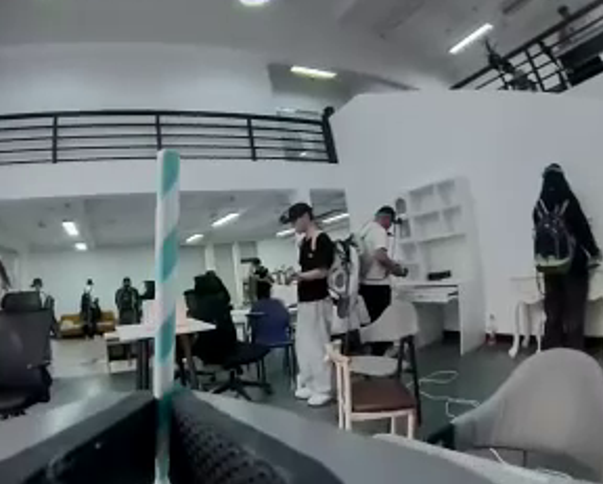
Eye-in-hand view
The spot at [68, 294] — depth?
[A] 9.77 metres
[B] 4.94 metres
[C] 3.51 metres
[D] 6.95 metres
B
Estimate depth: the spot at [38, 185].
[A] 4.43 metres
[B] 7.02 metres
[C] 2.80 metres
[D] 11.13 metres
C
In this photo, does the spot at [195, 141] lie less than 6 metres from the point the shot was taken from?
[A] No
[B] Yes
B
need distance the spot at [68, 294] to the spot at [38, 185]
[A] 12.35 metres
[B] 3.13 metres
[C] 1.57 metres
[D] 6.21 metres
B
